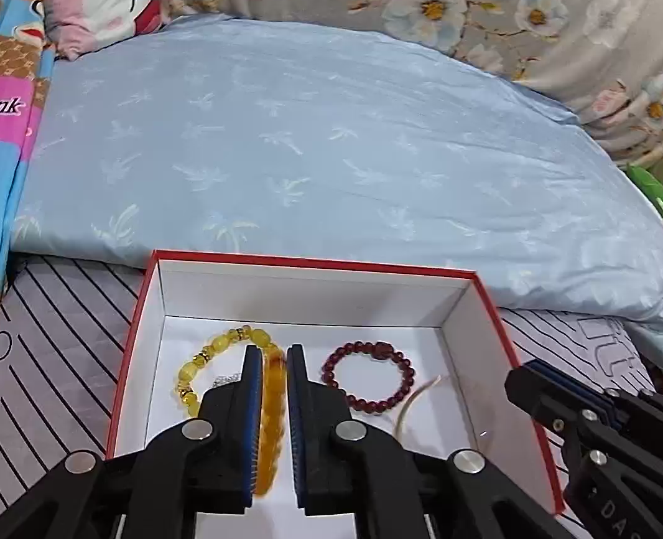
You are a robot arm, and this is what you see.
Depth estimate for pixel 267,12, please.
80 cm
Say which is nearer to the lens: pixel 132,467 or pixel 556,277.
pixel 132,467
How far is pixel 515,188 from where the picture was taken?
48 cm
